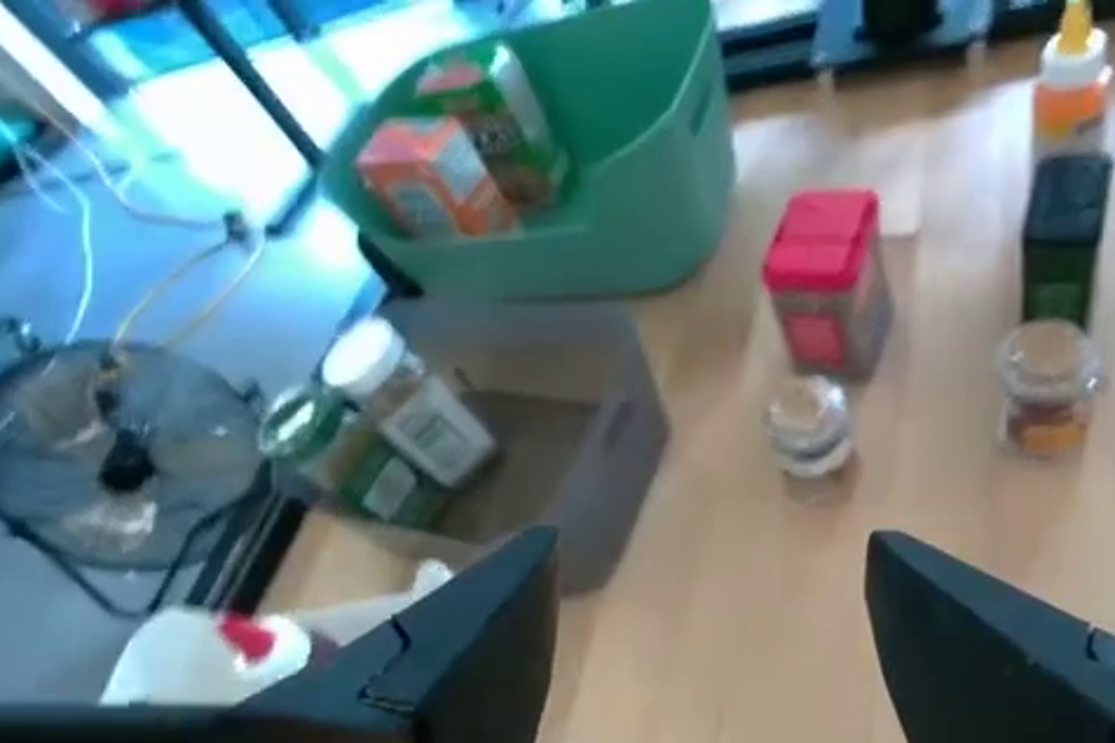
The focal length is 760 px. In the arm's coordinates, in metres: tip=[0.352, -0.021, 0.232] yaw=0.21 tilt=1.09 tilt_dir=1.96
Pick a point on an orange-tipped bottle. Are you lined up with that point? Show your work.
Orange-tipped bottle: pixel (1074, 57)
Where the gripper would land if it went straight down: below the picture
Gap right in the picture ≈ 0.165 m
Gap up in the picture ≈ 0.315 m
Picture right, in the arm's axes = (cos(yaw), sin(yaw)) = (cos(0.21), sin(0.21)) = (0.978, 0.208)
Picture up, in the arm's axes = (-sin(yaw), cos(yaw)) = (-0.208, 0.978)
Move = gap right * picture right + gap up * picture up = 0.165 * (0.978, 0.208) + 0.315 * (-0.208, 0.978) = (0.096, 0.342) m
Target = tip + move = (0.352, -0.021) + (0.096, 0.342) = (0.448, 0.321) m
Length of the move = sqrt(0.096^2 + 0.342^2) = 0.355 m
Lined up (within 0.02 m)? 0.355 >= 0.02, so no
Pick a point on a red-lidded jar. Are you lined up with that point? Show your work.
Red-lidded jar: pixel (825, 270)
Where the gripper would land if it went straight down: below the picture
Gap right in the picture ≈ 0.031 m
Gap up in the picture ≈ 0.235 m
Picture right, in the arm's axes = (cos(yaw), sin(yaw)) = (cos(0.21), sin(0.21)) = (0.978, 0.208)
Picture up, in the arm's axes = (-sin(yaw), cos(yaw)) = (-0.208, 0.978)
Move = gap right * picture right + gap up * picture up = 0.031 * (0.978, 0.208) + 0.235 * (-0.208, 0.978) = (-0.019, 0.236) m
Target = tip + move = (0.352, -0.021) + (-0.019, 0.236) = (0.333, 0.215) m
Length of the move = sqrt((-0.019)^2 + 0.236^2) = 0.237 m
Lined up (within 0.02 m)? 0.237 >= 0.02, so no
